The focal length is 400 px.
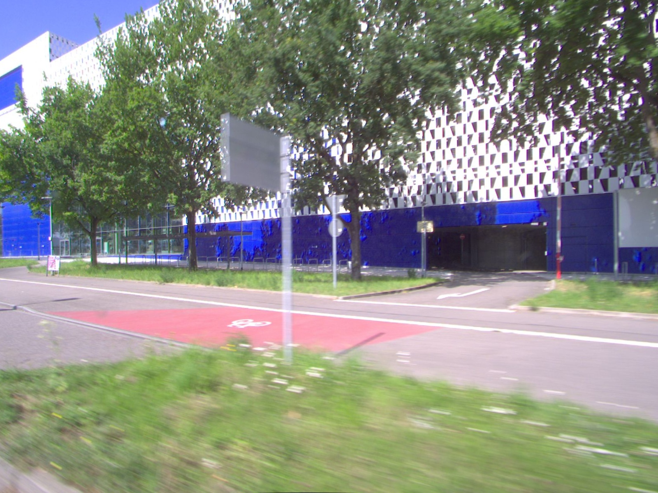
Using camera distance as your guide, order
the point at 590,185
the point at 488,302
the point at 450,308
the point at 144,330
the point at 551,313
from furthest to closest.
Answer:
the point at 590,185, the point at 488,302, the point at 450,308, the point at 551,313, the point at 144,330

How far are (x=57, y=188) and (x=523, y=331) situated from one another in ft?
104

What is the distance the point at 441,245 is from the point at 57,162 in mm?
38036

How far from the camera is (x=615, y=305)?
393 inches

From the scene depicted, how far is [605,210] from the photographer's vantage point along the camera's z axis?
25.0 metres

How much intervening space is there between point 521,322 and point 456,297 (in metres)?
4.47

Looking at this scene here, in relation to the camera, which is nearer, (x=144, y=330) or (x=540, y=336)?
(x=540, y=336)

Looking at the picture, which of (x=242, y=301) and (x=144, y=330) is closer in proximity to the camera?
(x=144, y=330)

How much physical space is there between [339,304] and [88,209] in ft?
89.0

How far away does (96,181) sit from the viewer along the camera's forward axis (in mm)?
22788

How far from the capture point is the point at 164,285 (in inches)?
651

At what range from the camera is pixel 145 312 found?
33.8ft

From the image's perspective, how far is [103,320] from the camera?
9118mm

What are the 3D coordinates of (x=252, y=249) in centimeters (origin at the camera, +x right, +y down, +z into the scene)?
(-740, 28, 3846)

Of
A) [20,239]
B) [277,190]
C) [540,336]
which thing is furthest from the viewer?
[20,239]

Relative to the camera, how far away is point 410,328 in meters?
7.90

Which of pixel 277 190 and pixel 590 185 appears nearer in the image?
pixel 277 190

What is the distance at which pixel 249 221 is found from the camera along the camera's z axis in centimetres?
3863

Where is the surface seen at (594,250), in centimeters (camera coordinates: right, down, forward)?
(1581, 26, 2520)

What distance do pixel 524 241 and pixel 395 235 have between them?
11.2 meters

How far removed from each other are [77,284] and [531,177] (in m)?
31.4

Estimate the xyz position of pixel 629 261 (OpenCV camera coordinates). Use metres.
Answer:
(17.24, 0.81, 24.36)

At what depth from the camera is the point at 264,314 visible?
9742 millimetres
